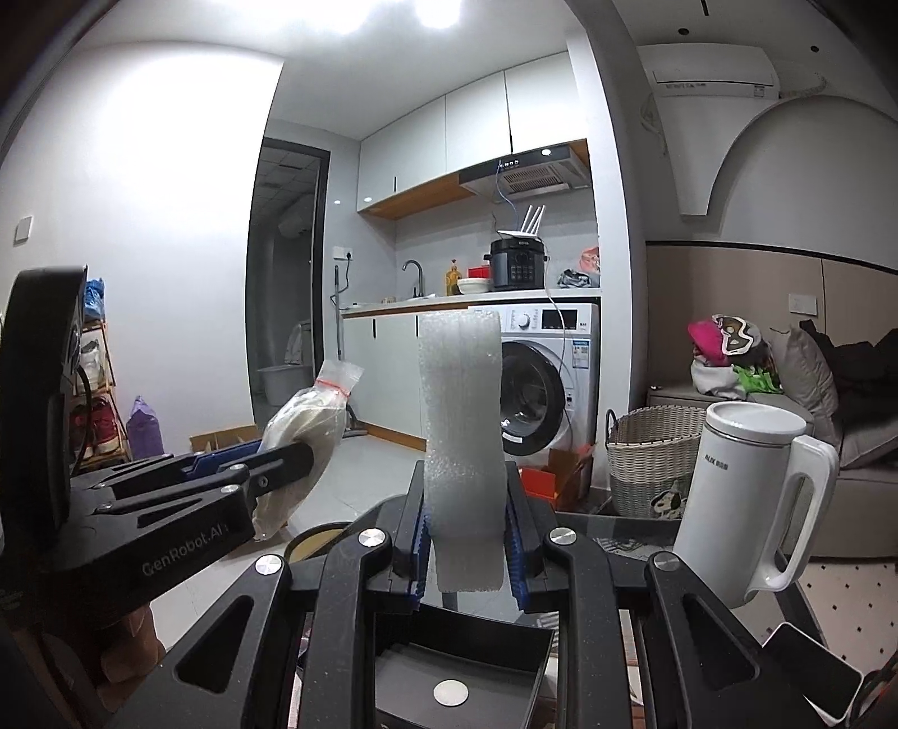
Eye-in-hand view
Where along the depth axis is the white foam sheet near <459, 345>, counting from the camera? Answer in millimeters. Depth: 101 millimeters.
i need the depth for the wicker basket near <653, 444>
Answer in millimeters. Estimated at 935 millimeters.
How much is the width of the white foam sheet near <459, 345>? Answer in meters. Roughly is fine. 0.02 meters wide.
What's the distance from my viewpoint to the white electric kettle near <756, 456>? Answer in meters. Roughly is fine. The depth is 0.24 meters.
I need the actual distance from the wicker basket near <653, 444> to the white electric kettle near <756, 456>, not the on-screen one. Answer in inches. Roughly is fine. roughly 30 inches
